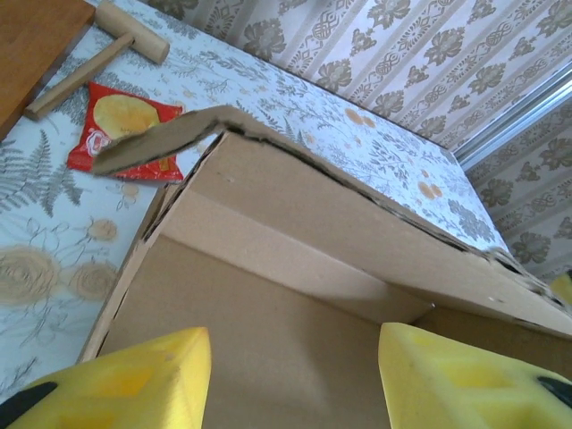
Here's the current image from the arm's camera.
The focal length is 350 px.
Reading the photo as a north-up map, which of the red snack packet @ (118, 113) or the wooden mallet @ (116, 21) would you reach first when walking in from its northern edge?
The wooden mallet

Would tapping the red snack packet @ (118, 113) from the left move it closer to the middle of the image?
Yes

